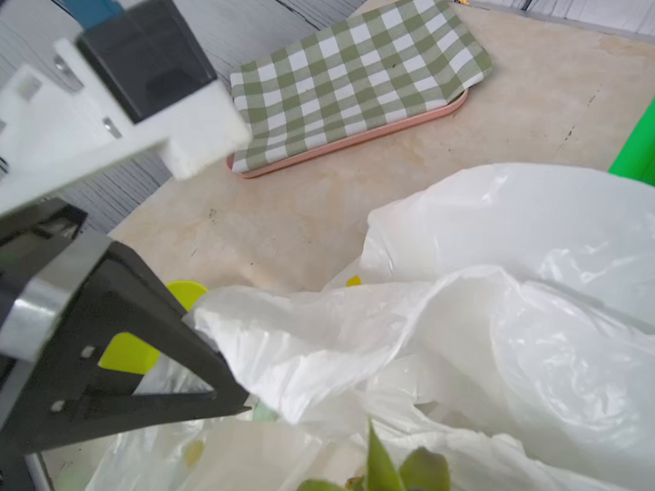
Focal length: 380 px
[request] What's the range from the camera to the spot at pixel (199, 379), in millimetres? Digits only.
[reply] 156
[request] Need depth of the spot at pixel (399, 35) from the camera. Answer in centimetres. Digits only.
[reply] 51.7
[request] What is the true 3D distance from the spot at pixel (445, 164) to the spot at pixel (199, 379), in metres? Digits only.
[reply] 0.315
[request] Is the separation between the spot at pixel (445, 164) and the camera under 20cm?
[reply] No
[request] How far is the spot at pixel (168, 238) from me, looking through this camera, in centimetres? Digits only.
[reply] 48.2
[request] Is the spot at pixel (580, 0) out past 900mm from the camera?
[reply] No
